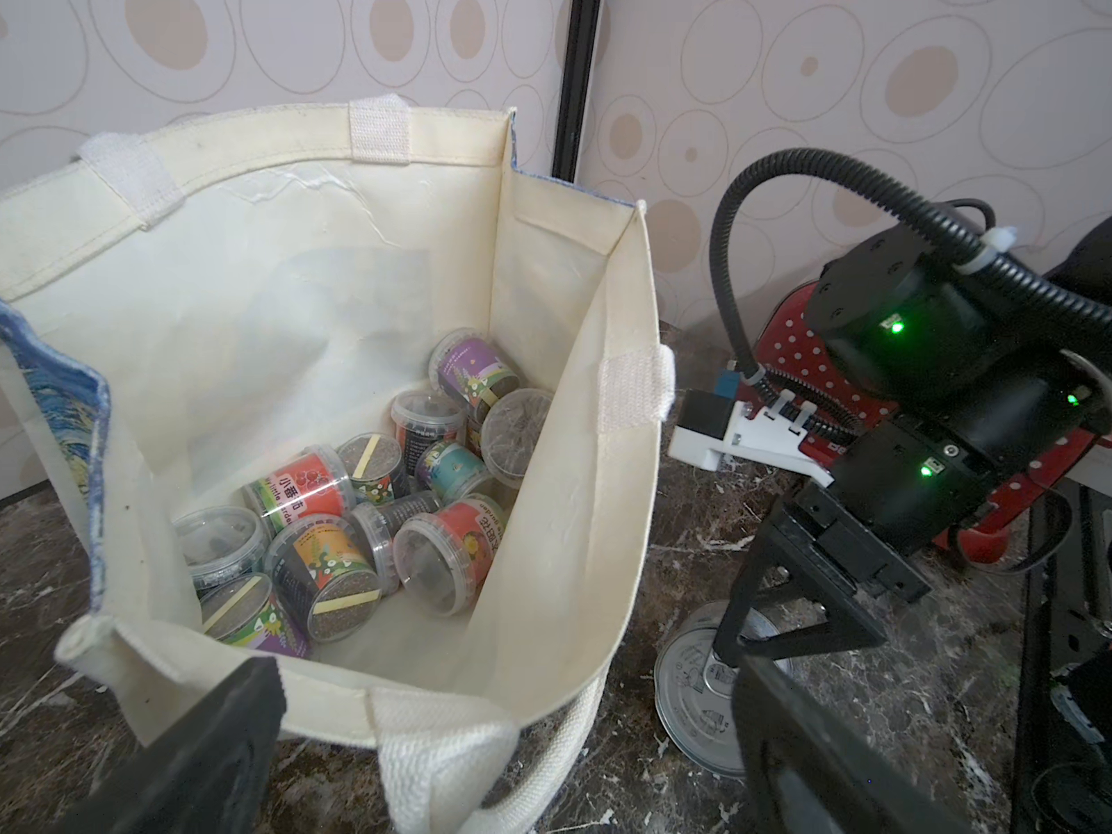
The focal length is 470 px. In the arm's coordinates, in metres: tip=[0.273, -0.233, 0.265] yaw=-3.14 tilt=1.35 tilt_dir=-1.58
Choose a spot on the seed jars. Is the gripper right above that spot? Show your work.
Seed jars: at (352, 521)
Going straight down, the gripper lands at: (500, 750)
Error right in the picture ≈ -0.108 m
Error up in the picture ≈ 0.186 m
Picture right, in the arm's axes = (cos(yaw), sin(yaw)) = (cos(-3.14), sin(-3.14)) = (-1.000, -0.002)
Picture up, in the arm's axes = (-sin(yaw), cos(yaw)) = (0.002, -1.000)
Move = error right × picture right + error up × picture up = -0.108 × (-1.000, -0.002) + 0.186 × (0.002, -1.000) = (0.108, -0.186) m
Goal = tip + move = (0.273, -0.233) + (0.108, -0.186) = (0.381, -0.419) m
Distance to move = √(0.108² + (-0.186)²) = 0.215 m
Lined up (within 0.02 m)? 0.215 ≥ 0.02, so no
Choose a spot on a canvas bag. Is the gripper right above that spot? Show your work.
Canvas bag: at (316, 289)
Going straight down, the gripper lands at: (500, 750)
Error right in the picture ≈ -0.143 m
Error up in the picture ≈ 0.293 m
Picture right, in the arm's axes = (cos(yaw), sin(yaw)) = (cos(-3.14), sin(-3.14)) = (-1.000, -0.002)
Picture up, in the arm's axes = (-sin(yaw), cos(yaw)) = (0.002, -1.000)
Move = error right × picture right + error up × picture up = -0.143 × (-1.000, -0.002) + 0.293 × (0.002, -1.000) = (0.144, -0.293) m
Goal = tip + move = (0.273, -0.233) + (0.144, -0.293) = (0.417, -0.526) m
Distance to move = √(0.144² + (-0.293)²) = 0.326 m
Lined up (within 0.02 m)? 0.326 ≥ 0.02, so no
